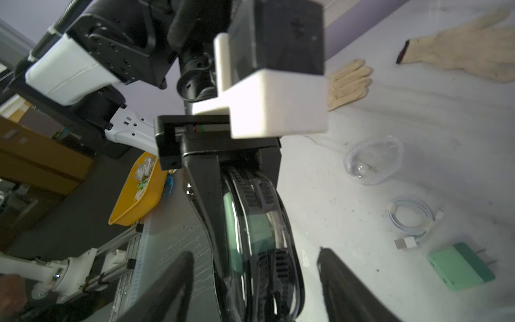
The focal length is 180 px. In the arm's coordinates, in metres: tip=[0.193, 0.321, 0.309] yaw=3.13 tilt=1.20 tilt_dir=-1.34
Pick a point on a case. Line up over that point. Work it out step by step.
Case: at (259, 273)
Spot straight below the gripper: (270, 266)
Error right in the picture ~ -0.006 m
Error up in the picture ~ -0.003 m
Picture right, in the arm's axes = (cos(yaw), sin(yaw)) = (cos(3.13), sin(3.13)) = (-1.000, 0.012)
Picture up, in the arm's axes = (-sin(yaw), cos(yaw)) = (-0.012, -1.000)
Move = error right * picture right + error up * picture up = -0.006 * (-1.000, 0.012) + (-0.003) * (-0.012, -1.000) = (0.006, 0.003) m
Goal = tip + move = (0.193, 0.321) + (0.006, 0.003) = (0.199, 0.324) m
Distance to move = sqrt(0.006**2 + 0.003**2) = 0.007 m
Lined up already (within 0.02 m)? 0.007 < 0.02, so yes
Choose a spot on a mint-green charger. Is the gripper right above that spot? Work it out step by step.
Mint-green charger: at (459, 266)
Spot straight below the gripper: (270, 266)
Error right in the picture ~ 0.143 m
Error up in the picture ~ 0.025 m
Picture right, in the arm's axes = (cos(yaw), sin(yaw)) = (cos(3.13), sin(3.13)) = (-1.000, 0.012)
Picture up, in the arm's axes = (-sin(yaw), cos(yaw)) = (-0.012, -1.000)
Move = error right * picture right + error up * picture up = 0.143 * (-1.000, 0.012) + 0.025 * (-0.012, -1.000) = (-0.143, -0.023) m
Goal = tip + move = (0.193, 0.321) + (-0.143, -0.023) = (0.050, 0.298) m
Distance to move = sqrt((-0.143)**2 + (-0.023)**2) = 0.145 m
Lined up (within 0.02 m)? 0.145 >= 0.02, so no
